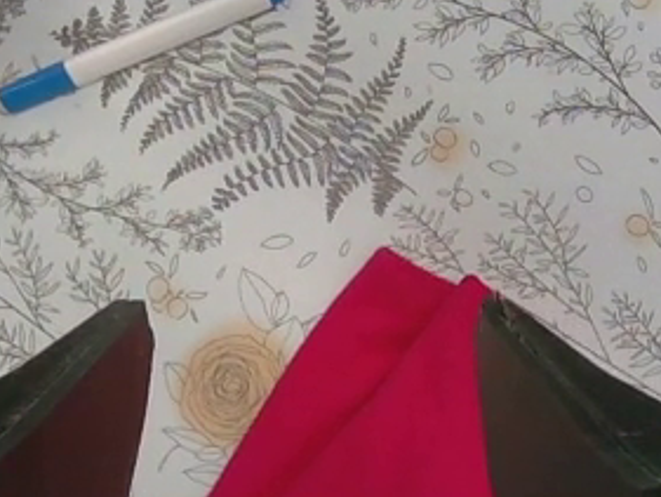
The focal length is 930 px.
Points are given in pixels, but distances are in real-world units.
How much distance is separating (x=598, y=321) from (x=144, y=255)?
173 millimetres

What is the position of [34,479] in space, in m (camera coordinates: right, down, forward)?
(-0.029, 0.023, 0.091)

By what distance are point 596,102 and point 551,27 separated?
1.36 inches

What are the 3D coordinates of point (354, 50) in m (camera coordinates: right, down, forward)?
(0.009, -0.079, 0.364)

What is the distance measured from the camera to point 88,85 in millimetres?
373

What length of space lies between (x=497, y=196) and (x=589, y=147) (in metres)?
0.040

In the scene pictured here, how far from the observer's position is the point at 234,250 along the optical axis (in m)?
0.358

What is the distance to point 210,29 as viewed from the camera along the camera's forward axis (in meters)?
0.367

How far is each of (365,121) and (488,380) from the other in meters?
0.231

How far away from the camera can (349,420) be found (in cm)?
32.6

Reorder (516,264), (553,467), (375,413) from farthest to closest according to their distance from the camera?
(516,264), (375,413), (553,467)

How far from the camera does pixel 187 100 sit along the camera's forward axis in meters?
0.368

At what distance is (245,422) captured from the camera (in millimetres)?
349

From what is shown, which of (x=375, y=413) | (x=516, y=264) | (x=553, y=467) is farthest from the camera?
(x=516, y=264)

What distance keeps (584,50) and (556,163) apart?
46mm

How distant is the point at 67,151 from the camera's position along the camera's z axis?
14.58 inches

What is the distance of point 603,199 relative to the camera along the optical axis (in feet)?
1.137

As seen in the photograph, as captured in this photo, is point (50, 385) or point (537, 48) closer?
point (50, 385)

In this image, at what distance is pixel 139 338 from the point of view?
14.1cm

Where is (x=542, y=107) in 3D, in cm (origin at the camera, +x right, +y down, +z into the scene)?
(8.1, -5.4, 35.4)

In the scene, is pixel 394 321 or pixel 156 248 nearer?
pixel 394 321

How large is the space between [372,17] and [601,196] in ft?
0.370

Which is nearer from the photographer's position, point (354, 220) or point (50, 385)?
point (50, 385)
